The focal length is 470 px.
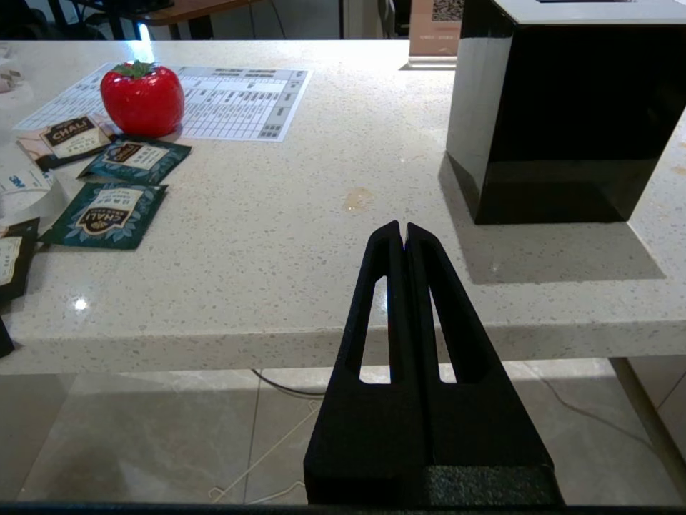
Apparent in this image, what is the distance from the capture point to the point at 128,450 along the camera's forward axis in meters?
1.175

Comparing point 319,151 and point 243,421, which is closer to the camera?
point 319,151

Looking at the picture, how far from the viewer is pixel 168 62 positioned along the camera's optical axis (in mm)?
697

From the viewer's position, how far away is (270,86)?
0.623 m

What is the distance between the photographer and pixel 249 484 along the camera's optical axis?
1107 mm

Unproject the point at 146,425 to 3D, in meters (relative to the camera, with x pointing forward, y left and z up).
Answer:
(1.224, 0.507, -0.433)

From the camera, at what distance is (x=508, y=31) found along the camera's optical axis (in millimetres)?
284

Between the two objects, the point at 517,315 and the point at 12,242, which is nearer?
the point at 517,315

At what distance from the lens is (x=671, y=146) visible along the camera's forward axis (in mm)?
479

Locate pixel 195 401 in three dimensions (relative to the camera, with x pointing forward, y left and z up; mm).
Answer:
(1267, 395, -385)

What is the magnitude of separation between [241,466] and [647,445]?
0.994 m

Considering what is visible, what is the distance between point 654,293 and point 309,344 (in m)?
0.245

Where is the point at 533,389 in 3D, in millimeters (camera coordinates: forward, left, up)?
(1232, -518, -355)

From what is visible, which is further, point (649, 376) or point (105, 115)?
point (649, 376)

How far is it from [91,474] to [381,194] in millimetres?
1125

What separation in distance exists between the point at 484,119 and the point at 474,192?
63 millimetres

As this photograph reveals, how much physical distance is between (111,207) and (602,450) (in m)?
1.201

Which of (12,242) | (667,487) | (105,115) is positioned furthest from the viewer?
(667,487)

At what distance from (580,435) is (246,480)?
82.9 centimetres

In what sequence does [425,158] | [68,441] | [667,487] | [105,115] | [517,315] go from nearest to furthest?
[517,315] < [425,158] < [105,115] < [667,487] < [68,441]

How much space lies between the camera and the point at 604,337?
0.306 m

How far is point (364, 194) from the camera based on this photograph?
1.371 ft

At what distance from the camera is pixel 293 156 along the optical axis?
47.4 centimetres
